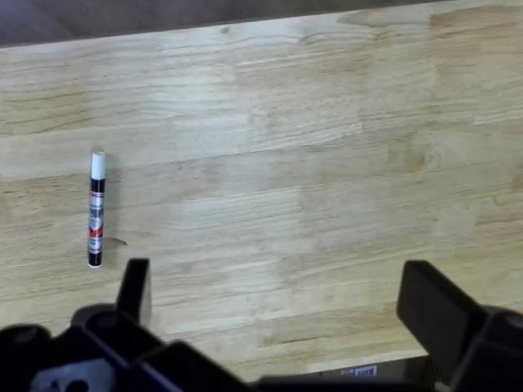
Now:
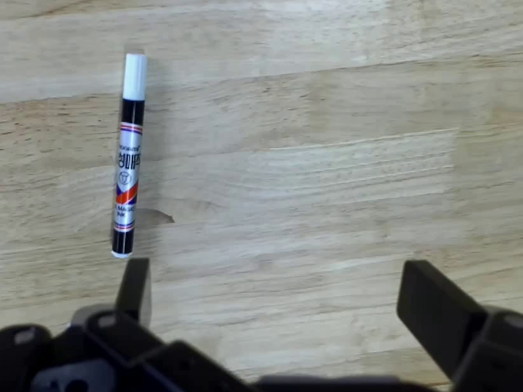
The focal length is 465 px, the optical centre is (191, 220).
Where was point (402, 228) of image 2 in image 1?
[272, 244]
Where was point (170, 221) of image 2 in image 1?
[125, 244]
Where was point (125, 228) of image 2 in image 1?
[96, 251]
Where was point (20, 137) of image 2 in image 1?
[29, 199]
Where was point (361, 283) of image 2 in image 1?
[249, 278]
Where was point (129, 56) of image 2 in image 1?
[94, 155]
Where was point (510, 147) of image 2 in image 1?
[335, 196]
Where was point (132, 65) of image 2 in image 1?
[96, 160]
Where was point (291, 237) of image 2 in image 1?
[202, 251]
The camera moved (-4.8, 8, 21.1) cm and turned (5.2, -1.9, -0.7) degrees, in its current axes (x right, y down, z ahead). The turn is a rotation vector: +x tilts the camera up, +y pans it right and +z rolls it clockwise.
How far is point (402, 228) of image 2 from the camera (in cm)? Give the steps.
In image 1: (272, 244)
Lens distortion: small
Without the rotation = (272, 244) rotated by (-5.2, 1.9, 0.7) degrees = (288, 288)
Parallax in x = 288 - 402 = -114 px
Pixels from centre = 288 - 191 = 97 px
Depth = (focal length · move right - pixels from centre · move ahead) / parallax = (465 · (-4.8) - 97 · 21.1) / (-114) = (-2232 - 2046.7) / (-114) = -4278.7 / (-114) = 37.5 cm
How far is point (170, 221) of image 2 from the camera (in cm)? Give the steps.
In image 1: (125, 244)
Lens distortion: small
Without the rotation = (125, 244) rotated by (-5.2, 1.9, 0.7) degrees = (140, 286)
Parallax in y = 286 - 221 = 65 px
Pixels from centre = 286 - 220 = 66 px
Depth = (focal length · move down - pixels from centre · move ahead) / parallax = (465 · 8 - 66 · 21.1) / 65 = (3720 - 1392.6) / 65 = 2327.4 / 65 = 35.8 cm
